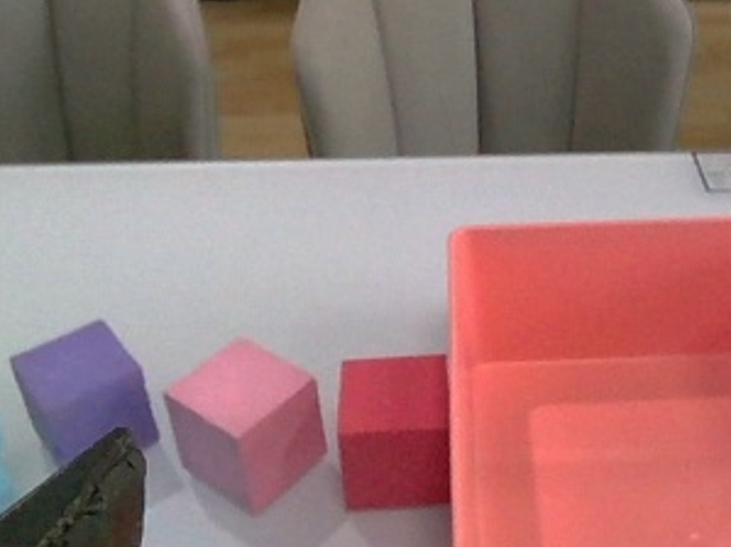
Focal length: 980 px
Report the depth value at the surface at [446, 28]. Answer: about 43.0 in
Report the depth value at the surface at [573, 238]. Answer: about 23.1 in
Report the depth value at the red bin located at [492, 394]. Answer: about 24.3 in
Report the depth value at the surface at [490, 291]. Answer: about 24.1 in
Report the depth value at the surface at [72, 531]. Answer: about 3.4 in
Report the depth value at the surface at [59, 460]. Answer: about 23.1 in
